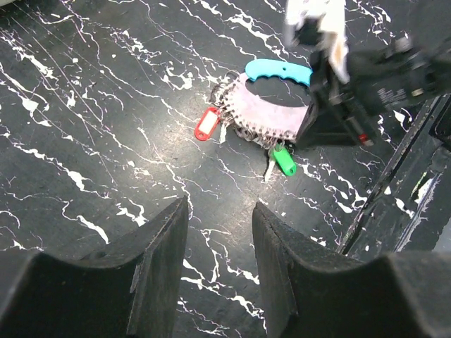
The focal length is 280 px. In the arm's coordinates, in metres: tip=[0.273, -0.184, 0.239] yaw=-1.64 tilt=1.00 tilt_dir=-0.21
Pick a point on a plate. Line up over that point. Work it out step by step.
Plate: pixel (265, 115)
Spot straight below the gripper: (184, 204)
Gap right in the picture: about 0.104 m
Gap up in the picture: about 0.119 m
Picture right, in the arm's axes = (cos(yaw), sin(yaw)) = (cos(-1.64), sin(-1.64)) = (-0.069, -0.998)
Picture up, in the arm's axes = (-sin(yaw), cos(yaw)) = (0.998, -0.069)
Move = gap right * picture right + gap up * picture up = 0.104 * (-0.069, -0.998) + 0.119 * (0.998, -0.069) = (0.112, -0.112) m
Target = tip + move = (0.273, -0.184) + (0.112, -0.112) = (0.385, -0.296) m
Length of the move = sqrt(0.112^2 + (-0.112)^2) = 0.158 m
Lined up already (within 0.02 m)? 0.158 >= 0.02, so no
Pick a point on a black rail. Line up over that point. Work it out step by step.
Black rail: pixel (423, 177)
Spot straight below the gripper: (184, 204)
Gap right in the picture: about 0.377 m
Gap up in the picture: about 0.044 m
Picture right, in the arm's axes = (cos(yaw), sin(yaw)) = (cos(-1.64), sin(-1.64)) = (-0.069, -0.998)
Picture up, in the arm's axes = (-sin(yaw), cos(yaw)) = (0.998, -0.069)
Move = gap right * picture right + gap up * picture up = 0.377 * (-0.069, -0.998) + 0.044 * (0.998, -0.069) = (0.018, -0.379) m
Target = tip + move = (0.273, -0.184) + (0.018, -0.379) = (0.291, -0.563) m
Length of the move = sqrt(0.018^2 + (-0.379)^2) = 0.379 m
Lined up already (within 0.02 m)? 0.379 >= 0.02, so no
